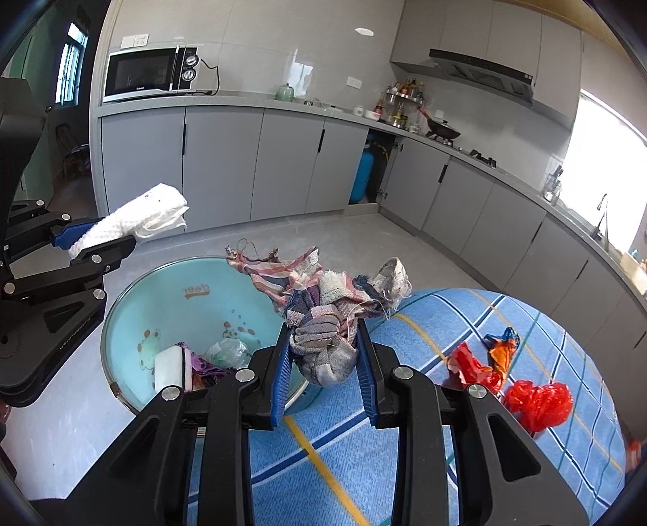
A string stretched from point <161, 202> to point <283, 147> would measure 4 feet.
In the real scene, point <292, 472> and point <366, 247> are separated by 5 feet, point to point.
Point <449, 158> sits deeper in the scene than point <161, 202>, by 5 feet.
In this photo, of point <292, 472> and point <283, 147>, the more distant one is point <283, 147>.
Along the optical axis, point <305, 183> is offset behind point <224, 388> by 5 feet.
